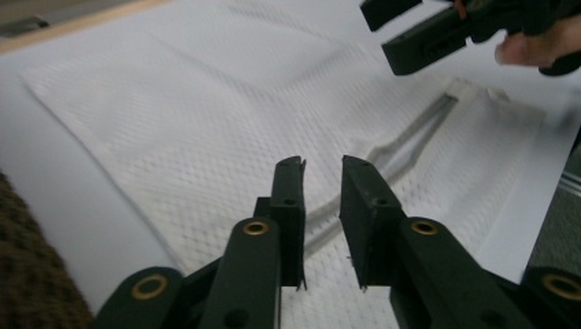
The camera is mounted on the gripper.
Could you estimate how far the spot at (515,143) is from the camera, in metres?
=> Close to 0.229 m.
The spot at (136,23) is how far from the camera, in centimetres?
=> Its depth is about 37.5 cm.
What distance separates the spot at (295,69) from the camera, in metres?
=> Somewhere near 0.301 m.
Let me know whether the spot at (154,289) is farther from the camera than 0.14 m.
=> No
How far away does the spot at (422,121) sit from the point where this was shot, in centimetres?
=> Depth: 24.7 cm.
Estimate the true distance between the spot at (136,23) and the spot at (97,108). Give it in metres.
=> Best guess: 0.176 m.
